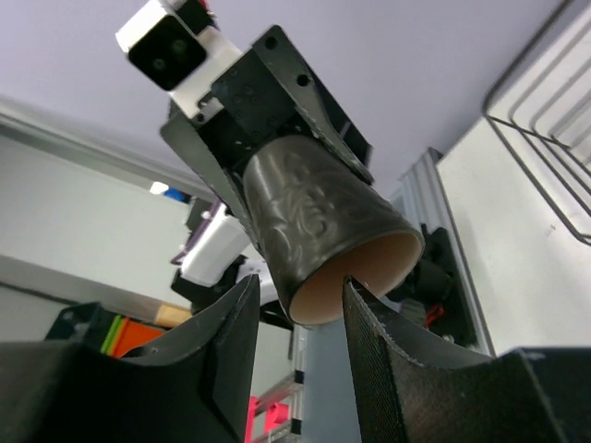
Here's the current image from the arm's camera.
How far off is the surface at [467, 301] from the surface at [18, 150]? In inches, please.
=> 117.1
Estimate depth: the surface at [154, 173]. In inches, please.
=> 29.6
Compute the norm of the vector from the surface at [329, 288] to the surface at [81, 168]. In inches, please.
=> 115.2
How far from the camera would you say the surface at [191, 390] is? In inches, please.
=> 2.4
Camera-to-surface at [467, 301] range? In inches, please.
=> 19.2
